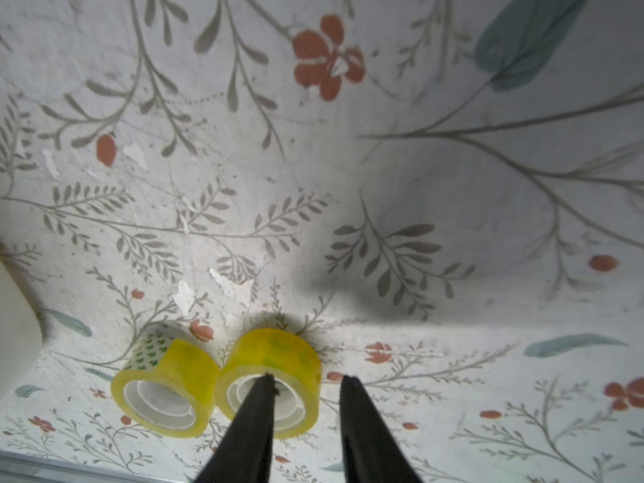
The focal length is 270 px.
Input: What is the distance between the camera and the tape roll @ (164, 398)?
Output: Roughly 0.138 metres from the viewpoint.
Input: Width of the tape roll @ (164, 398) greater than 0.068 metres?
Output: No.
